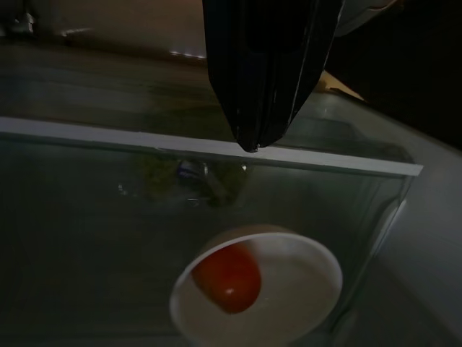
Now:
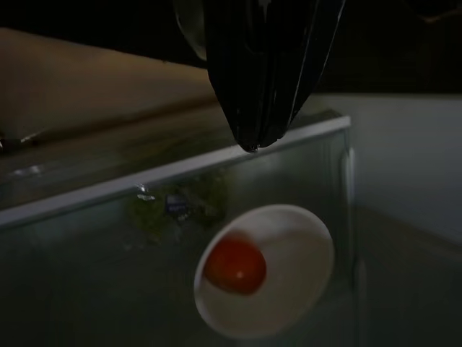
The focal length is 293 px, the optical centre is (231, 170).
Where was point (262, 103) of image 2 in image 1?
on the gripper
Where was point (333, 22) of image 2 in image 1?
on the gripper
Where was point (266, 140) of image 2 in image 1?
on the gripper
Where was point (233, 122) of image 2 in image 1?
on the gripper
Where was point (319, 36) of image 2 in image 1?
on the gripper
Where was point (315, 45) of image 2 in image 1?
on the gripper
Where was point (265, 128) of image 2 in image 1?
on the gripper
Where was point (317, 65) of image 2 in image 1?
on the gripper
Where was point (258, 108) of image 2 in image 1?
on the gripper
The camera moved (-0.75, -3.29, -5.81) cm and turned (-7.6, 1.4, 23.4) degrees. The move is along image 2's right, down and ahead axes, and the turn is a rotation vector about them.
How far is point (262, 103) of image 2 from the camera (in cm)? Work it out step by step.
In image 1: it moves with the camera, so can't triangulate
Depth by eye ≈ 8.0 cm
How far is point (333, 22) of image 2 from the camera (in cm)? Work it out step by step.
In image 1: it moves with the camera, so can't triangulate
Depth by eye ≈ 6.6 cm
